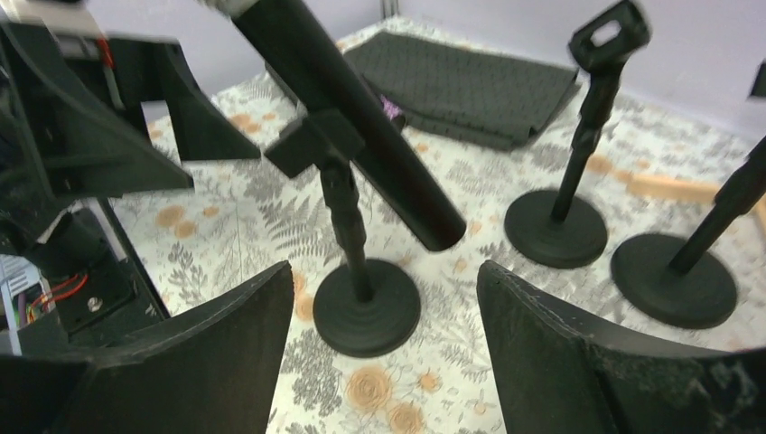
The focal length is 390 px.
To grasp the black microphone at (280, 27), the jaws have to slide left.
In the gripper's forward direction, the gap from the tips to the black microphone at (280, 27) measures 10.5 centimeters.
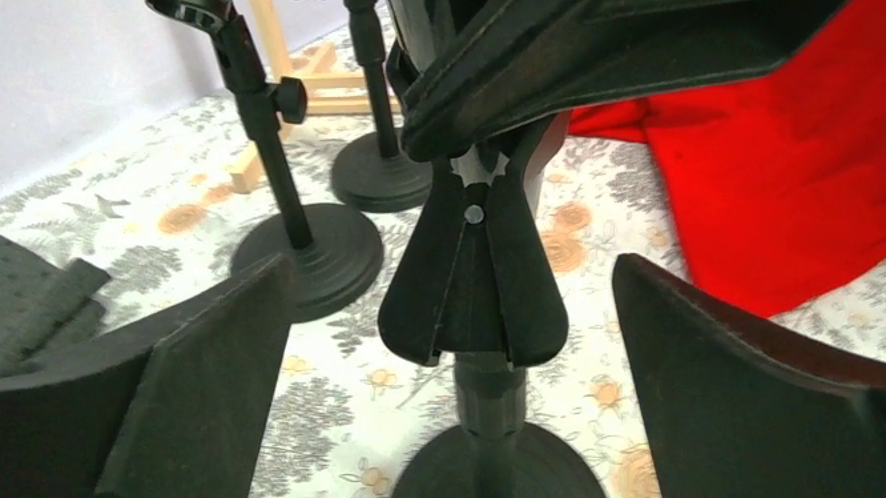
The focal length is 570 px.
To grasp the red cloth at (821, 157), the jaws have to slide right.
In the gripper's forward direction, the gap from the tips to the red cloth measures 22.0 centimeters.
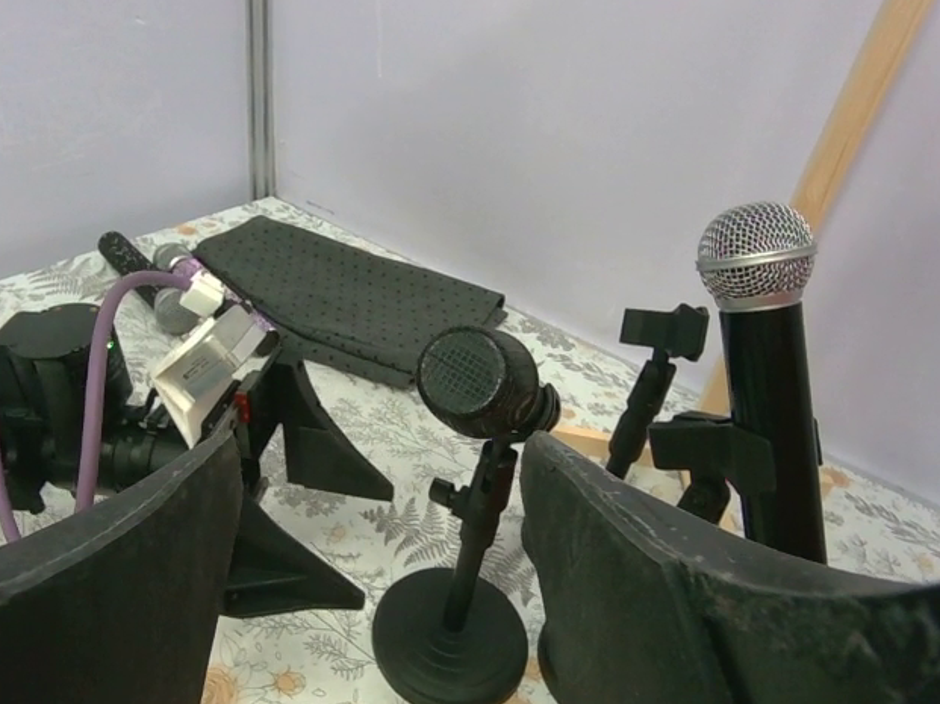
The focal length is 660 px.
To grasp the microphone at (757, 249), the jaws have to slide right.
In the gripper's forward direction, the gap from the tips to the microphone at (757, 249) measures 14.6 centimeters.
